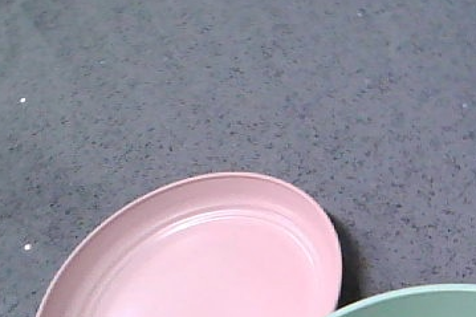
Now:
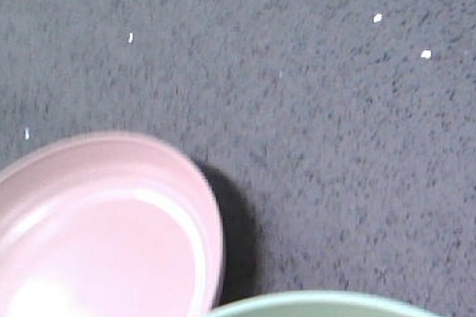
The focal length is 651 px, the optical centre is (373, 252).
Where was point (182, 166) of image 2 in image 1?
[303, 201]
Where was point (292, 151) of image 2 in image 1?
[390, 201]
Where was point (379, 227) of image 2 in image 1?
[467, 265]
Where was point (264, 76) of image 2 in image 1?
[367, 140]
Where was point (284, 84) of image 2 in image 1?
[384, 147]
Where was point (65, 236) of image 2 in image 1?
[190, 250]
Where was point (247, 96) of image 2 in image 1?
[352, 154]
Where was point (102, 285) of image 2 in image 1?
[224, 291]
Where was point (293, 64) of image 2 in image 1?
[392, 133]
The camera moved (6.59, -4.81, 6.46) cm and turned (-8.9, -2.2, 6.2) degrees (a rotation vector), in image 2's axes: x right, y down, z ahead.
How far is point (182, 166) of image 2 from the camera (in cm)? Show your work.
Match in image 1: (303, 201)
Lens distortion: small
Without the rotation = (303, 201) rotated by (8.9, 2.2, -6.2) degrees = (316, 104)
Disparity in x = 316 - 182 = 134 px
Pixels from centre = 316 - 373 = -57 px
Depth = (focal length * move right - pixels from centre * move ahead) / disparity = (651 * 6.59 - (-57) * 6.46) / 134 = (4290.09 - (-368.22)) / 134 = 4658.31 / 134 = 34.8 cm
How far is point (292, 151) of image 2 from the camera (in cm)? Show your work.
Match in image 1: (390, 201)
Lens distortion: small
Without the rotation = (390, 201) rotated by (8.9, 2.2, -6.2) degrees = (404, 94)
Disparity in x = 404 - 292 = 112 px
Pixels from centre = 404 - 373 = 31 px
Depth = (focal length * move right - pixels from centre * move ahead) / disparity = (651 * 6.59 - 31 * 6.46) / 112 = (4290.09 - 200.26) / 112 = 4089.83 / 112 = 36.5 cm
